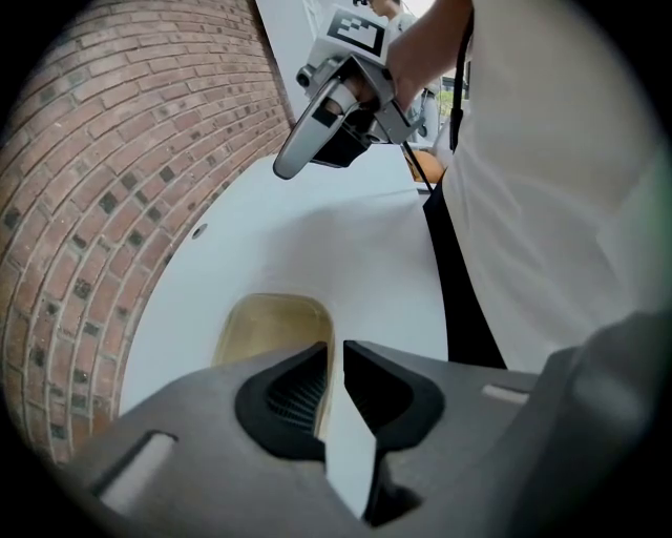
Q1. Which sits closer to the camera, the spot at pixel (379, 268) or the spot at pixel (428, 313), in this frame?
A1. The spot at pixel (428, 313) sits closer.

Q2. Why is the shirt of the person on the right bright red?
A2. The shirt isn't red; it is white or off-white.

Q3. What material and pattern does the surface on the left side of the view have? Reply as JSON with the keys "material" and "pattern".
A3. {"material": "brick", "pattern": "rows of reddish bricks with scattered dark ones and pale mortar lines"}

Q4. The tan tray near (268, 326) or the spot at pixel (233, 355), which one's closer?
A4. The spot at pixel (233, 355), I think.

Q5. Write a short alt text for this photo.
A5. A wrist-camera view of a gripper over a white table, with another hand-held gripper and a person beside it.

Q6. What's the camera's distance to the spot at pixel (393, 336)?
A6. Estimated at 14.9 centimetres.

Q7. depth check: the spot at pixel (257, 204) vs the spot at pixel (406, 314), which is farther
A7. Probably the spot at pixel (257, 204).

